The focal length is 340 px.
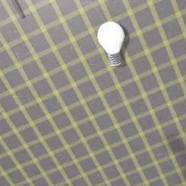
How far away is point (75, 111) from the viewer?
1.652 feet

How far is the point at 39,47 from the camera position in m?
0.475

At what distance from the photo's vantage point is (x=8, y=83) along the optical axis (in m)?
0.496

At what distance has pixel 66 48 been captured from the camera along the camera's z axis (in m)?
0.473
